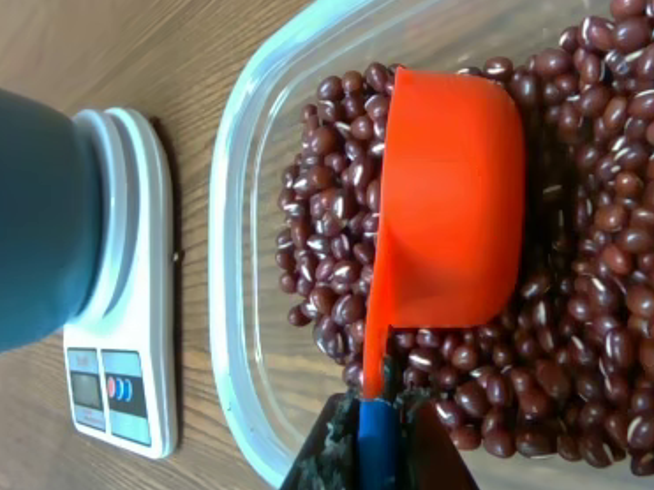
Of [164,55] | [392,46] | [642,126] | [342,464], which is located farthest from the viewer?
[164,55]

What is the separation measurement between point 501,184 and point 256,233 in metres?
0.08

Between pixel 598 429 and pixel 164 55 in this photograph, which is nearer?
pixel 598 429

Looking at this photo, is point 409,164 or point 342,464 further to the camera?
point 409,164

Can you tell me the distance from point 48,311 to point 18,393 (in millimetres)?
376

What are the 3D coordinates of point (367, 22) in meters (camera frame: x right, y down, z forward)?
(0.009, -0.051, 0.128)

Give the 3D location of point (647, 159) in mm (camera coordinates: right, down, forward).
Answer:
(63, -17, 105)

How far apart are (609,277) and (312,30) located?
8.7 centimetres

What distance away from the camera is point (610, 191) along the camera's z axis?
0.11m

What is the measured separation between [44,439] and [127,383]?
0.860ft

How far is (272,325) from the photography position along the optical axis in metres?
0.28

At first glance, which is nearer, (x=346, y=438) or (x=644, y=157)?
(x=346, y=438)

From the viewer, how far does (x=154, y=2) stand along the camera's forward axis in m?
0.42

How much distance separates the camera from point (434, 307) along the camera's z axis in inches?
4.51

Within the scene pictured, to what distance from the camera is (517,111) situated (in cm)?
11.6

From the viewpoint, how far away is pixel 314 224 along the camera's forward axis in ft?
0.49

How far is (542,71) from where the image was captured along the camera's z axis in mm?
122

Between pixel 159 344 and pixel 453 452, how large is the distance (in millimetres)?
294

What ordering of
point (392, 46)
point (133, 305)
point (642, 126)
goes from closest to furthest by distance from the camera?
point (642, 126) → point (392, 46) → point (133, 305)

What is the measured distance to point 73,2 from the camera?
579 mm

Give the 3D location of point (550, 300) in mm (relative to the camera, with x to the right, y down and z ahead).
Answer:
(47, 12, 116)

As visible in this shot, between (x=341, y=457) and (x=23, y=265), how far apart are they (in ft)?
0.94

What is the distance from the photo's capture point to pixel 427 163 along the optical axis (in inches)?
4.16
